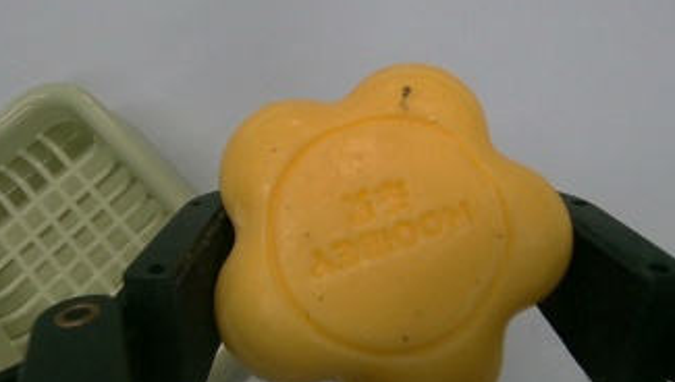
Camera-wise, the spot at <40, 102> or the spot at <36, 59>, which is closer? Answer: the spot at <40, 102>
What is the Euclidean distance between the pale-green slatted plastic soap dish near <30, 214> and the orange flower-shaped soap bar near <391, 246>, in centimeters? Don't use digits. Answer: sixteen centimetres
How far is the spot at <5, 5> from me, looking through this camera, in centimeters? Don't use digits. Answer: twenty-one centimetres
